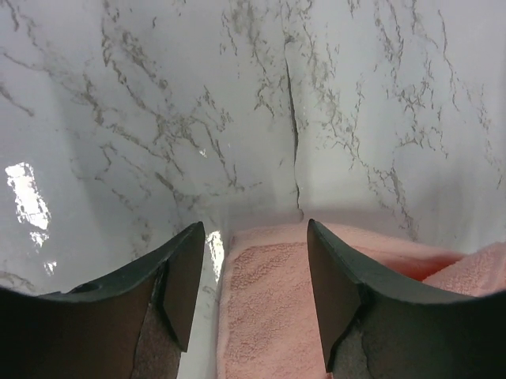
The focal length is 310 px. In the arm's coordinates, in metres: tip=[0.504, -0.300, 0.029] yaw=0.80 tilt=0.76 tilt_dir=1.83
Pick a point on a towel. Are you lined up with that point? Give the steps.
Towel: pixel (267, 328)
Going straight down, the gripper lands at: (241, 219)
Error right in the picture ≈ 0.017 m
Error up in the picture ≈ -0.075 m
Picture right, in the arm's axes = (cos(yaw), sin(yaw)) = (cos(0.80), sin(0.80)) = (0.697, 0.717)
Picture up, in the arm's axes = (-sin(yaw), cos(yaw)) = (-0.717, 0.697)
Move = error right * picture right + error up * picture up = 0.017 * (0.697, 0.717) + (-0.075) * (-0.717, 0.697) = (0.066, -0.040) m
Target = tip + move = (0.504, -0.300) + (0.066, -0.040) = (0.570, -0.340) m
Distance to move = sqrt(0.066^2 + (-0.040)^2) = 0.077 m
Lined up (within 0.02 m)? 0.077 >= 0.02, so no
